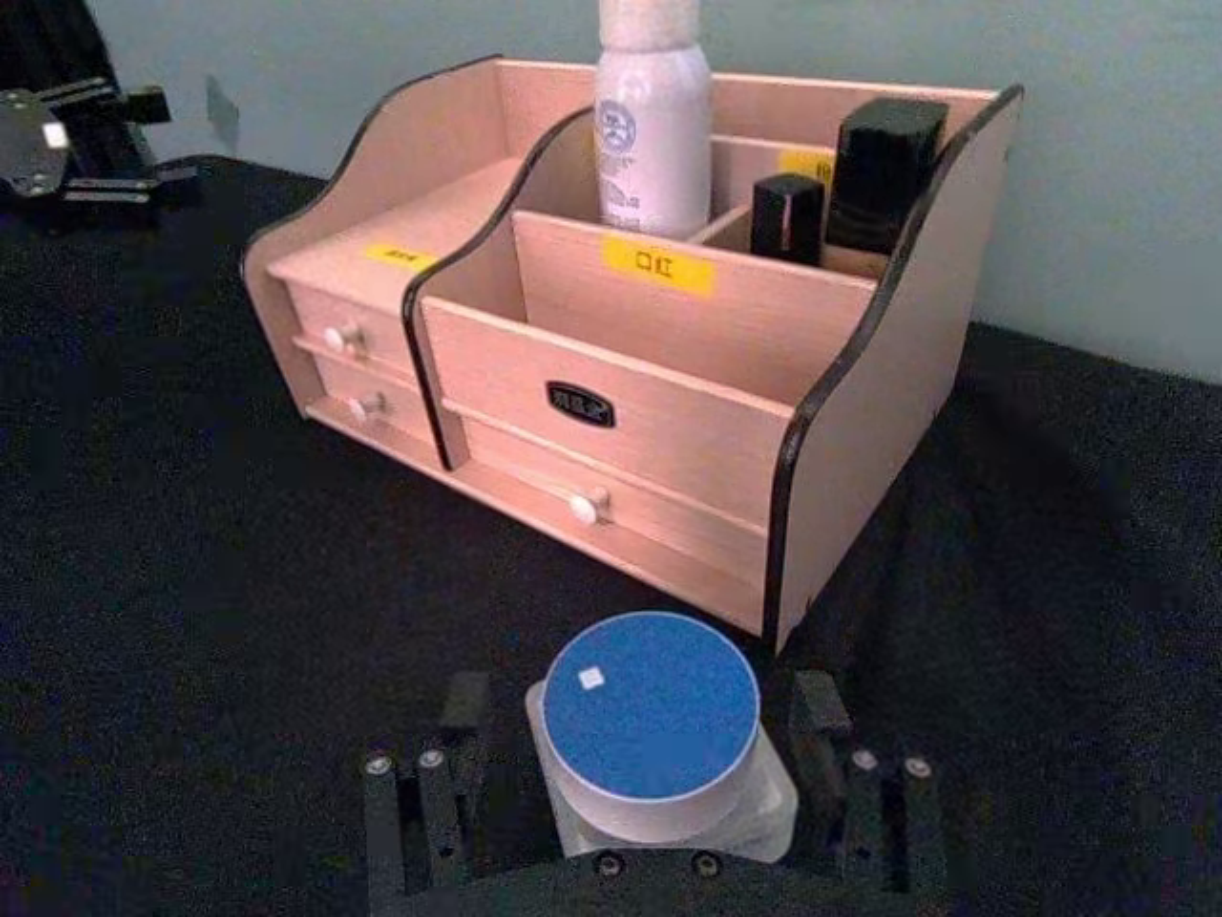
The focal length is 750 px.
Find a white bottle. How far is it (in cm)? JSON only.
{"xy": [655, 81], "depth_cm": 26.3}
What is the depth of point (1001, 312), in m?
0.415
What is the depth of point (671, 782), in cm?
16.6
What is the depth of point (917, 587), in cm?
27.3
